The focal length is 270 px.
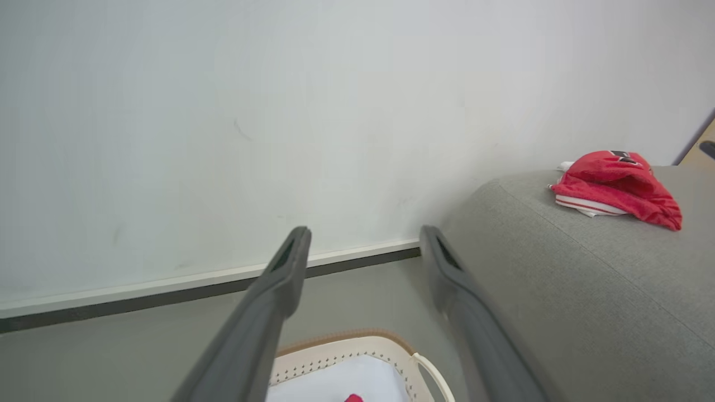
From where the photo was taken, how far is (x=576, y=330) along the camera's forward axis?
381 mm

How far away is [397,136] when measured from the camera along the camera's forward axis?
21.48 inches

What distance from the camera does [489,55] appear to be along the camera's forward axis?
0.516m

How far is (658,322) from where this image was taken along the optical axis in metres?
0.314

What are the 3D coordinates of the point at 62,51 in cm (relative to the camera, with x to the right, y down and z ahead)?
(-34.7, -19.0, 29.5)

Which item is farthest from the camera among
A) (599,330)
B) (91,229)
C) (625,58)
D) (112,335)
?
(625,58)

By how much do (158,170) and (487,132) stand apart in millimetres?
661

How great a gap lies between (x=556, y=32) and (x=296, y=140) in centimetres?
57.7

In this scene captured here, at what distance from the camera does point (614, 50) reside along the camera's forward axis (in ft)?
2.074

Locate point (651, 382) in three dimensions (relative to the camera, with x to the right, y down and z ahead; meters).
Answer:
(0.355, 0.206, 0.305)

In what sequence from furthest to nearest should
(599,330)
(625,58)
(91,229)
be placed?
(625,58)
(91,229)
(599,330)

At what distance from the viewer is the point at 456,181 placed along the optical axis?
690 mm

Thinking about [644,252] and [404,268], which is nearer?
[644,252]

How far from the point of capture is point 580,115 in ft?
2.385

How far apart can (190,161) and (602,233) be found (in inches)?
25.41

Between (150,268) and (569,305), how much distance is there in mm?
711

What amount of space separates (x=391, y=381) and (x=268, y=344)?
43.8 centimetres

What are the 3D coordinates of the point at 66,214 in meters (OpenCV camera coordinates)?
(-0.445, 0.003, 0.395)

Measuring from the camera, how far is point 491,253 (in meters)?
0.508

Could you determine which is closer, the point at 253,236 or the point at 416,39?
the point at 416,39

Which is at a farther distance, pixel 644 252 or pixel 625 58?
pixel 625 58

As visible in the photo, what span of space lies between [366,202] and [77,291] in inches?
22.55

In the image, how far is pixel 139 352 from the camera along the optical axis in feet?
1.560
